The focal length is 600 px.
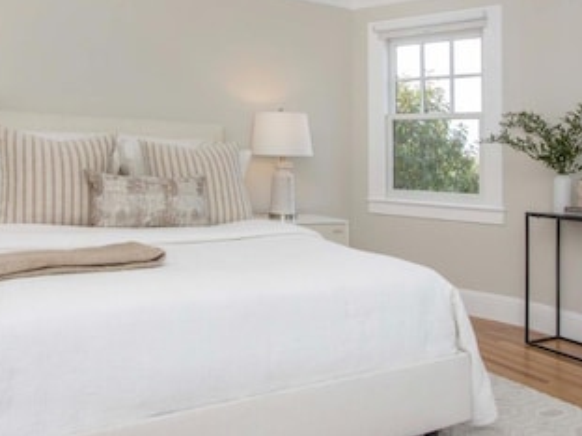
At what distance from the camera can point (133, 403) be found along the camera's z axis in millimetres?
1473

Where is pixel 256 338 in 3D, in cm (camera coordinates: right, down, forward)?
(-10, 34, 167)

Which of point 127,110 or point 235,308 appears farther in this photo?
point 127,110

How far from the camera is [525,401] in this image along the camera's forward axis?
2.62m

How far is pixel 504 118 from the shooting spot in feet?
12.8

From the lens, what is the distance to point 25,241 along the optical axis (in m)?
2.14

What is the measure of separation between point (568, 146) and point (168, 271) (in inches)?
98.4

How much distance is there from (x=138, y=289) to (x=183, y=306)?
0.46 ft

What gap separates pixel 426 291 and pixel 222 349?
775 millimetres

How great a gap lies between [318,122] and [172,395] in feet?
10.6

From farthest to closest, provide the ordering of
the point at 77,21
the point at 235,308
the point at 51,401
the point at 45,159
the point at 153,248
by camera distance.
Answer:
the point at 77,21 → the point at 45,159 → the point at 153,248 → the point at 235,308 → the point at 51,401

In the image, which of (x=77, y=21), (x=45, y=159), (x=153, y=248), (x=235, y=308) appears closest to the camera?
(x=235, y=308)

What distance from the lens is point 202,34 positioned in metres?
3.94

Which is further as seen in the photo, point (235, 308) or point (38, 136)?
point (38, 136)

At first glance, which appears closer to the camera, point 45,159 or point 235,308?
point 235,308

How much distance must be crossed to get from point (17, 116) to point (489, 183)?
2.94m

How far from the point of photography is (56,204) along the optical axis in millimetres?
2731

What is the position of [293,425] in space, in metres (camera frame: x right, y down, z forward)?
(0.00, 0.59, 1.72)

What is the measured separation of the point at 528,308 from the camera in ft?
12.2

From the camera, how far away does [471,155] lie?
415 cm

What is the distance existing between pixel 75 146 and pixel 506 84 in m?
2.69

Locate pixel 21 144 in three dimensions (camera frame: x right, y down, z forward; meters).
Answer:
(-1.29, -0.35, 2.78)

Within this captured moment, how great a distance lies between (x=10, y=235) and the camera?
7.44ft
